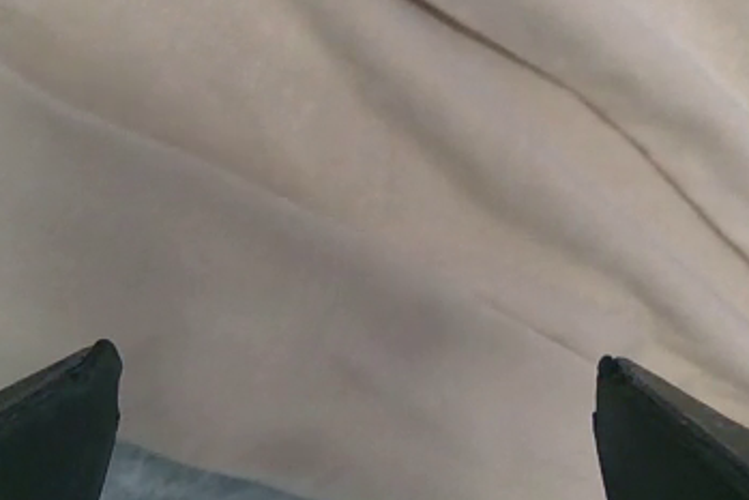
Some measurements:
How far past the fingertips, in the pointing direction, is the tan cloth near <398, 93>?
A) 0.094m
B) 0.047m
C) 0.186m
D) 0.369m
A) 0.094m
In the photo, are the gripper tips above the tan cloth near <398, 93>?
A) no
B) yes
A) no
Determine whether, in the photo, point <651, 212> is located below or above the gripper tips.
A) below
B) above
B) above
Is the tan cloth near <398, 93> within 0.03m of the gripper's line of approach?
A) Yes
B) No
A) Yes
